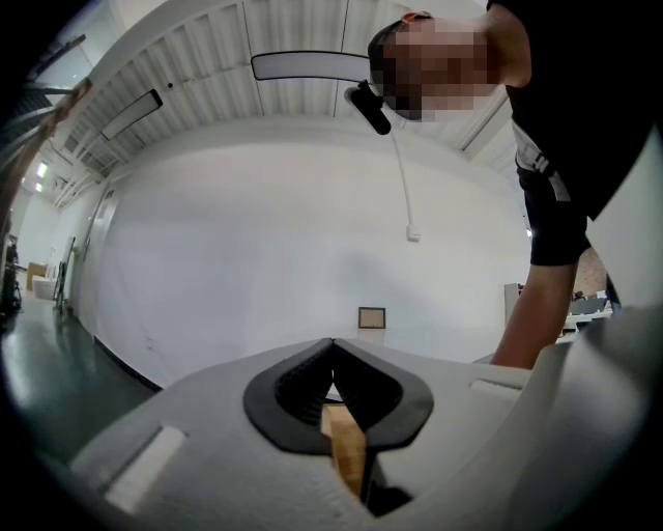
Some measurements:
**What's the z-distance of the spot at column 217, row 168 from the camera in inches?**
42.8

**Guess how far the spot at column 260, row 129 is from the lens. Give it in inches.**
49.0

**quick q: the spot at column 382, row 267 under 88 inches from the cam?**
Yes.

**Let me know whether the spot at column 367, row 239 is farther from the camera than 89 inches.**
No.

**i need the depth for the spot at column 301, row 264
Give it in inches.**
36.3

**Is the spot at column 283, row 210 more than 20 inches from where the picture was taken?**
Yes.

**Guess how far the spot at column 464, row 274 is from the lens. Give it in inches.**
39.2

